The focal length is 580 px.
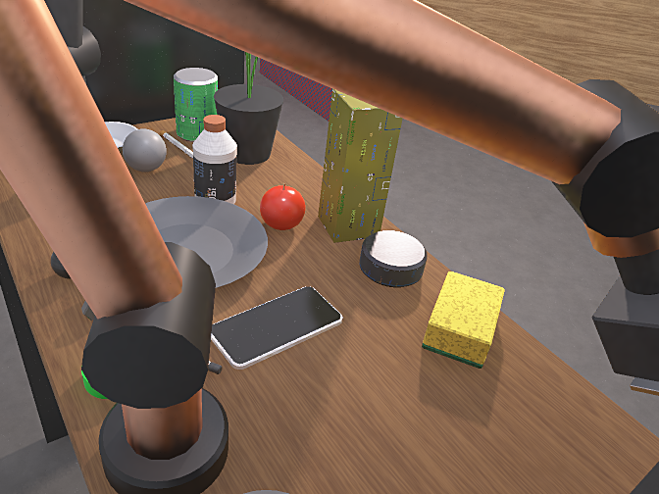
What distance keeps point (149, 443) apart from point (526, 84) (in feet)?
1.258

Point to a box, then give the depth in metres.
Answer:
(357, 168), 0.751 metres

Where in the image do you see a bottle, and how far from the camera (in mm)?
[215,162], 801 mm

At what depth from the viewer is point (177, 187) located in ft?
2.910

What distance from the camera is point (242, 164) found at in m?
0.968

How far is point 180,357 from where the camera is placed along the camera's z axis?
0.389m

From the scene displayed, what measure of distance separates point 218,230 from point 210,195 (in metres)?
0.063

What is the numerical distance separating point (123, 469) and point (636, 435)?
0.496m

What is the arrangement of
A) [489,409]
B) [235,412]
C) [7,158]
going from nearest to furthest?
1. [7,158]
2. [235,412]
3. [489,409]

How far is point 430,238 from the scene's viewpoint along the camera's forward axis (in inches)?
91.04

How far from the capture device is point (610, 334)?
0.485 metres

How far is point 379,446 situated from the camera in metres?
0.556

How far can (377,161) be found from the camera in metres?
0.755

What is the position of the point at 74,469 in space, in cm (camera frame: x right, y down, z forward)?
(-60.8, 52.9, 135.9)

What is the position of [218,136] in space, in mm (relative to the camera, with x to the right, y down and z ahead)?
(-153, -152, 795)

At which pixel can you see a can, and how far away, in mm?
[392, 259], 739 mm

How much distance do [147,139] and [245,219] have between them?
0.701 ft

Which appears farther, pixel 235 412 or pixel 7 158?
pixel 235 412

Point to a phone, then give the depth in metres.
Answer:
(274, 326), 0.656 metres

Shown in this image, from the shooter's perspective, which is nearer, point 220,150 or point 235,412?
point 235,412

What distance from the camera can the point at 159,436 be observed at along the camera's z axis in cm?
46.0
